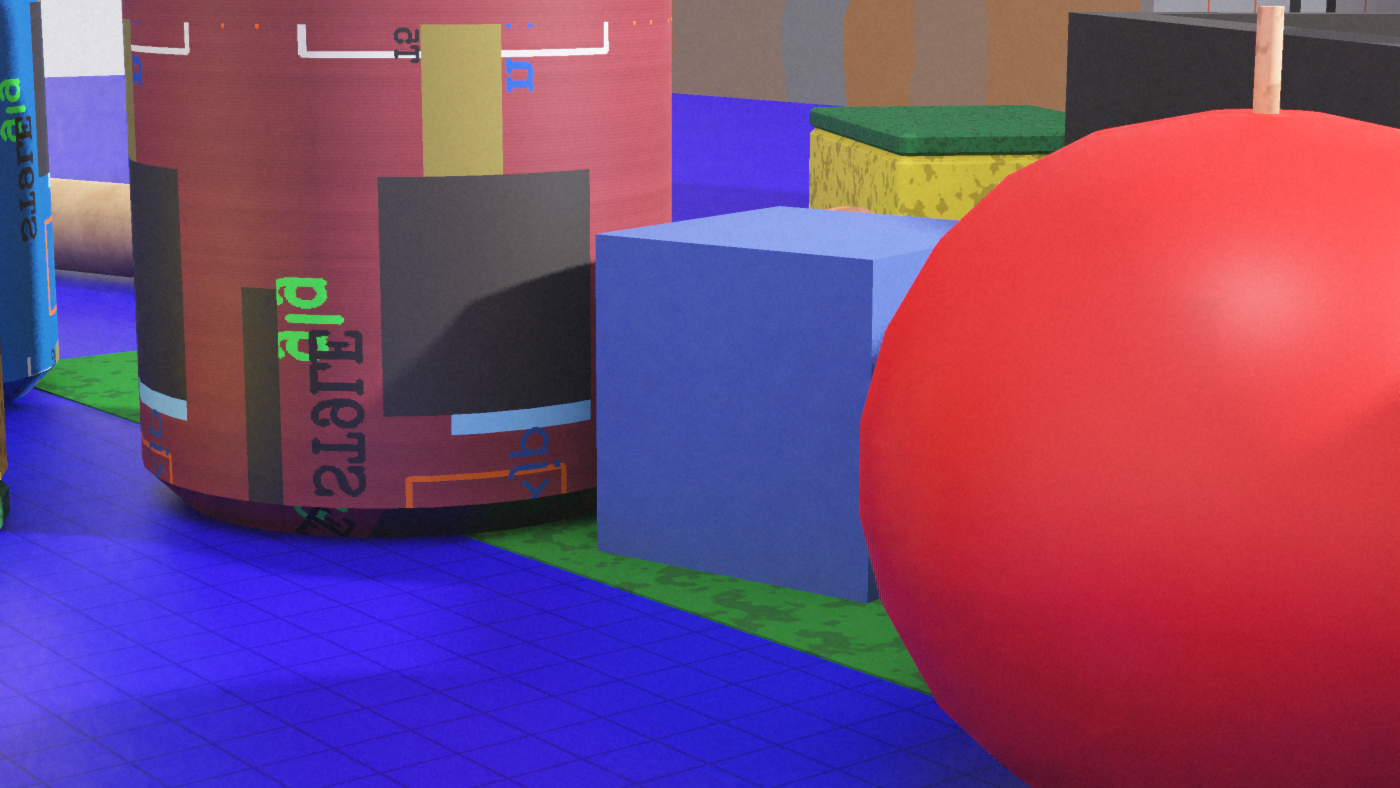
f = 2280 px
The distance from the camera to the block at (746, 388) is 12.4 inches.
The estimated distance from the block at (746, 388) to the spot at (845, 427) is 0.7 inches.
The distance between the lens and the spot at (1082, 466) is 7.7 inches.
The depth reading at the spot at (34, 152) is 17.3 inches.
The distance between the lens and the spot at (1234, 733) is 7.7 inches.
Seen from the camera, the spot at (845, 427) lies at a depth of 12.1 inches.
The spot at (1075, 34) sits 18.3 inches from the camera.
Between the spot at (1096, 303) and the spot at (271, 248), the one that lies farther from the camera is the spot at (271, 248).
